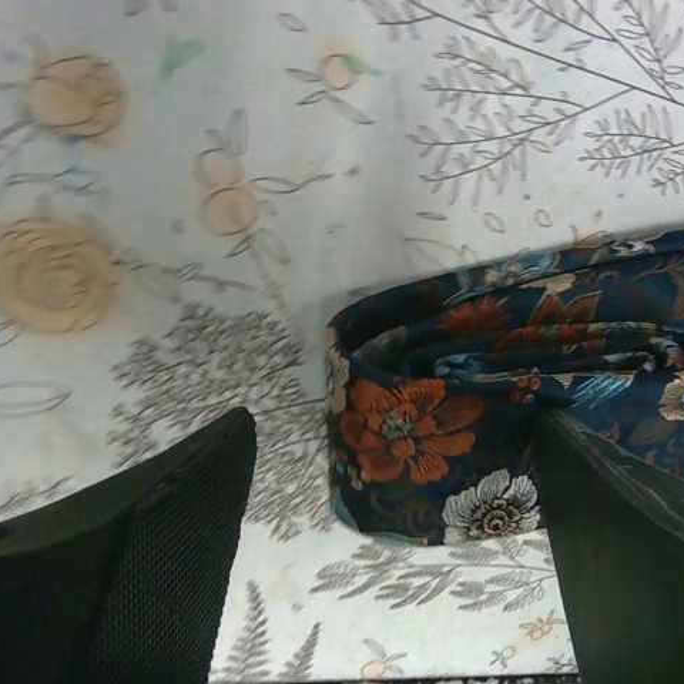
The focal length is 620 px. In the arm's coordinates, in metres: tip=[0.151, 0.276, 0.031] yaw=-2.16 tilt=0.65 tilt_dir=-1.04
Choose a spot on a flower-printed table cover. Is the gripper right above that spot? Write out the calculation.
Flower-printed table cover: pixel (110, 181)
Where the gripper would land: (395, 424)
Offset right in the picture ≈ -0.059 m
Offset up in the picture ≈ 0.058 m
Picture right, in the arm's axes = (cos(yaw), sin(yaw)) = (cos(-2.16), sin(-2.16)) = (-0.556, -0.831)
Picture up, in the arm's axes = (-sin(yaw), cos(yaw)) = (0.831, -0.556)
Move = offset right * picture right + offset up * picture up = -0.059 * (-0.556, -0.831) + 0.058 * (0.831, -0.556) = (0.081, 0.017) m
New position = tip + move = (0.151, 0.276) + (0.081, 0.017) = (0.232, 0.293) m
Distance to move = sqrt(0.081^2 + 0.017^2) = 0.083 m
Lined up (within 0.02 m)? 0.083 >= 0.02, so no
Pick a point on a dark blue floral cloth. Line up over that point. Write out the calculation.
Dark blue floral cloth: pixel (617, 331)
Where the gripper would land: (395, 424)
Offset right in the picture ≈ 0.072 m
Offset up in the picture ≈ 0.013 m
Picture right, in the arm's axes = (cos(yaw), sin(yaw)) = (cos(-2.16), sin(-2.16)) = (-0.556, -0.831)
Picture up, in the arm's axes = (-sin(yaw), cos(yaw)) = (0.831, -0.556)
Move = offset right * picture right + offset up * picture up = 0.072 * (-0.556, -0.831) + 0.013 * (0.831, -0.556) = (-0.029, -0.067) m
New position = tip + move = (0.151, 0.276) + (-0.029, -0.067) = (0.122, 0.209) m
Distance to move = sqrt((-0.029)^2 + (-0.067)^2) = 0.073 m
Lined up before moving (within 0.02 m)? 0.073 >= 0.02, so no
